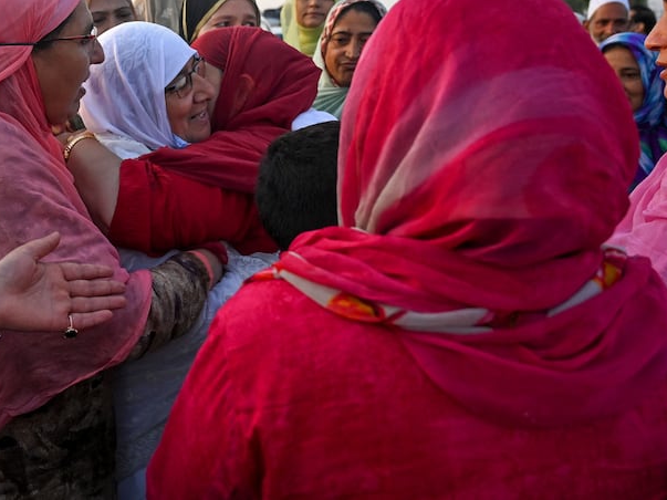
Estimate depth: the point at x=374, y=108. (in centimetres) No need to be exact.
=> about 86 centimetres
Need the farther of the woman in pink shawl at pixel x=457, y=289 and the eyeglasses at pixel x=68, y=38 from the camera.
=> the eyeglasses
How far is the pink chiffon dupatta at pixel x=494, y=202 from the point at x=374, y=108? (in centimetres) No need to be exact.
=> about 14 centimetres
Is the separation between the pink chiffon dupatta at pixel x=494, y=202 and the camera under 50 centimetres? (yes/no)
=> no
distance the point at x=387, y=367 and the woman in pink shawl at pixel x=457, y=289
(in centimetres) No need to be exact.
=> about 9 centimetres
